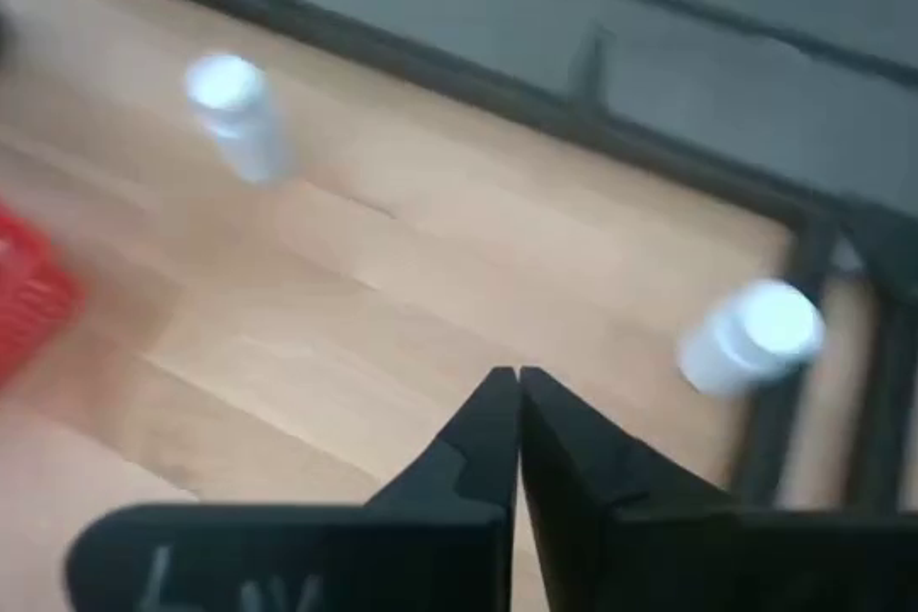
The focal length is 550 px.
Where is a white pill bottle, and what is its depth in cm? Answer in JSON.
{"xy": [226, 82], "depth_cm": 29.5}
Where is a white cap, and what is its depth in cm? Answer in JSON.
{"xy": [759, 337], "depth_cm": 24.6}
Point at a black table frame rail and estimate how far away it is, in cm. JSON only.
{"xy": [898, 243], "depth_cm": 31.8}
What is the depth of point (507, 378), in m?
0.097
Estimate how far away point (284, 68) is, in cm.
38.8
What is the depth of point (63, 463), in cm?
28.5
